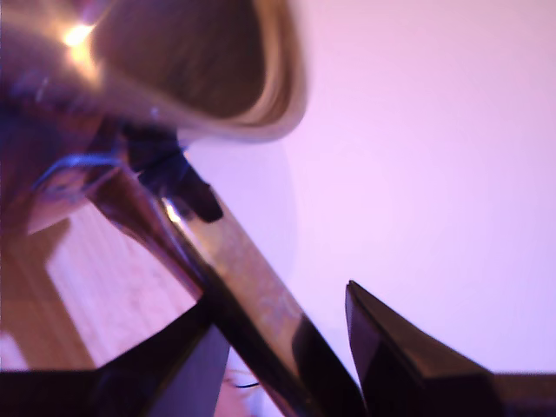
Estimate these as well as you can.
(1) what depth is pixel x=433, y=185 at
Answer in cm. Reply in plain English.
Solution: That's 39.0 cm.
(2) what depth is pixel x=473, y=34 at
Answer in cm. Reply in plain English.
Solution: That's 33.5 cm.
(3) what depth is pixel x=542, y=234 at
Answer in cm. Reply in plain English.
Solution: That's 37.2 cm.
(4) what depth is pixel x=482, y=300 at
Answer in cm. Reply in plain English.
Solution: That's 41.2 cm.
(5) what depth is pixel x=146, y=389 at
Answer in cm. Reply in plain English.
Solution: That's 6.8 cm.
(6) what depth is pixel x=407, y=290 at
Answer in cm. Reply in plain English.
Solution: That's 43.6 cm.
(7) Camera distance of pixel x=366, y=270? Answer in cm. Reply in plain English.
Solution: About 44.4 cm.
